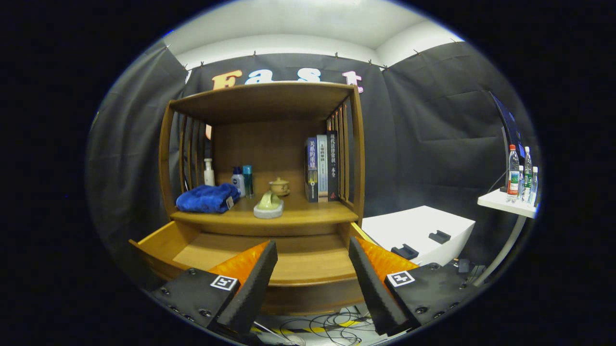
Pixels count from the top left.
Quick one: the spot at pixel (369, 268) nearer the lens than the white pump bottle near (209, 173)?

yes

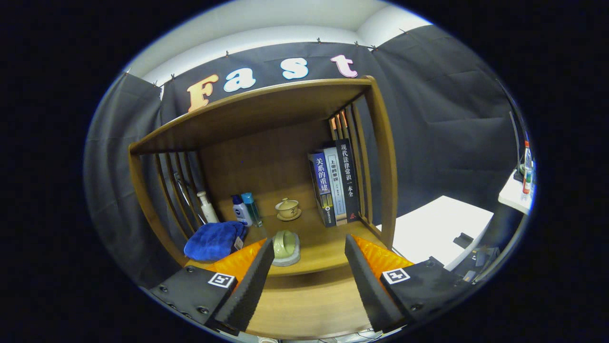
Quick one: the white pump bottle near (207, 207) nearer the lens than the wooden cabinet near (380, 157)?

no

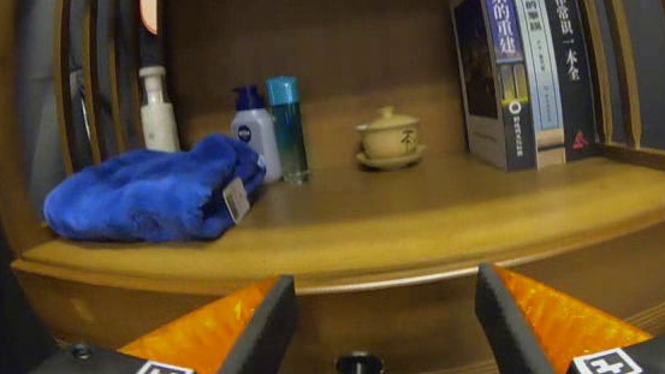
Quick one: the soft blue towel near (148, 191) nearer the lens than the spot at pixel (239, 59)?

yes

